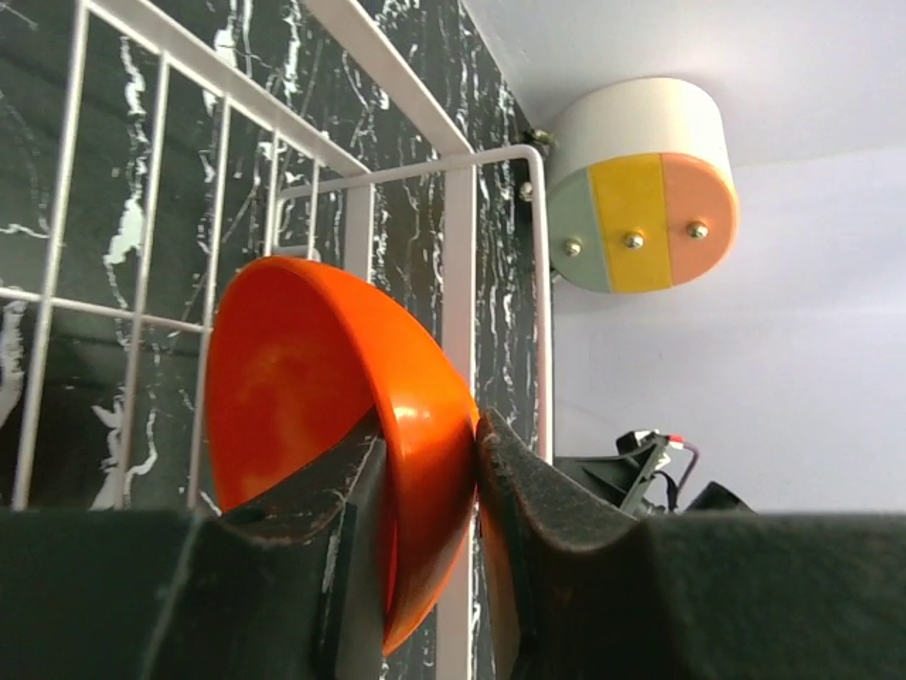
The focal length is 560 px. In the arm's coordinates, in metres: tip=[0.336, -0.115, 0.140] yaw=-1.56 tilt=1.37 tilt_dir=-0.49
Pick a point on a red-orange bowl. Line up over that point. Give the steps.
Red-orange bowl: at (313, 350)
Going straight down, the gripper lands at: (111, 416)
Error right in the image ≈ 0.012 m
Error up in the image ≈ 0.022 m
Image right, in the arm's axes = (cos(yaw), sin(yaw)) = (cos(-1.56), sin(-1.56)) = (0.011, -1.000)
Image up, in the arm's axes = (-sin(yaw), cos(yaw)) = (1.000, 0.011)
Move = error right × image right + error up × image up = 0.012 × (0.011, -1.000) + 0.022 × (1.000, 0.011) = (0.022, -0.012) m
Target = tip + move = (0.336, -0.115) + (0.022, -0.012) = (0.358, -0.127) m
Distance to move = √(0.022² + (-0.012)²) = 0.025 m
Already lined up (within 0.02 m)? 0.025 ≥ 0.02, so no
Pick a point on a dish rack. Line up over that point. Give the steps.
Dish rack: at (180, 53)
Going straight down, the gripper lands at: (111, 416)
Error right in the image ≈ -0.027 m (as if seen from straight overhead; perspective puts the point's pixel right of the landing spot)
Error up in the image ≈ 0.112 m
Image right, in the arm's axes = (cos(yaw), sin(yaw)) = (cos(-1.56), sin(-1.56)) = (0.011, -1.000)
Image up, in the arm's axes = (-sin(yaw), cos(yaw)) = (1.000, 0.011)
Move = error right × image right + error up × image up = -0.027 × (0.011, -1.000) + 0.112 × (1.000, 0.011) = (0.112, 0.028) m
Target = tip + move = (0.336, -0.115) + (0.112, 0.028) = (0.448, -0.087) m
Distance to move = √(0.112² + 0.028²) = 0.115 m
Already lined up (within 0.02 m)? 0.115 ≥ 0.02, so no
